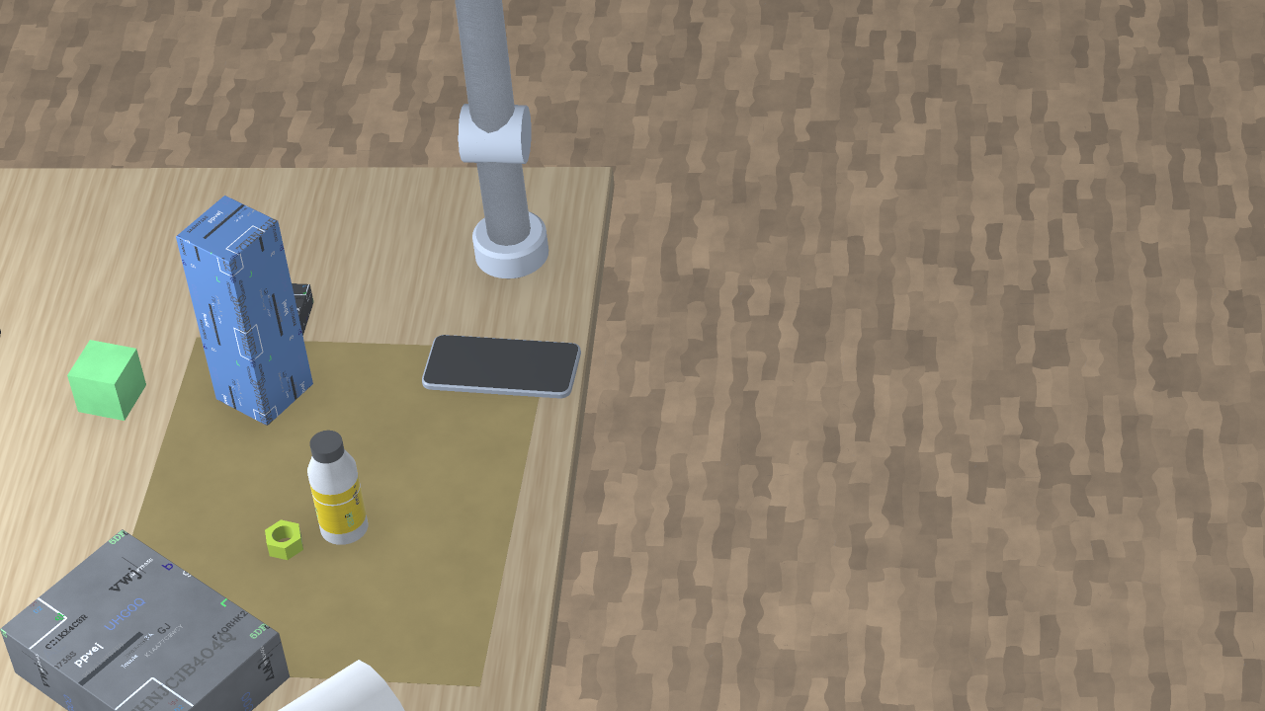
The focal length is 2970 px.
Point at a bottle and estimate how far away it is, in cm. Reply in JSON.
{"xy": [336, 490], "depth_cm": 273.2}
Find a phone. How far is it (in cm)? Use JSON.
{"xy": [501, 366], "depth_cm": 292.5}
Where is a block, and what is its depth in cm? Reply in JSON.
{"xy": [107, 380], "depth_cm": 289.2}
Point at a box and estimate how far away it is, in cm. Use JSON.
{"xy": [245, 309], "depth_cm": 279.8}
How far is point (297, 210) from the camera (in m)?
3.127
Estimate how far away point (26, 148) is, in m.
4.538
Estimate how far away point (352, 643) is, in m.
2.697
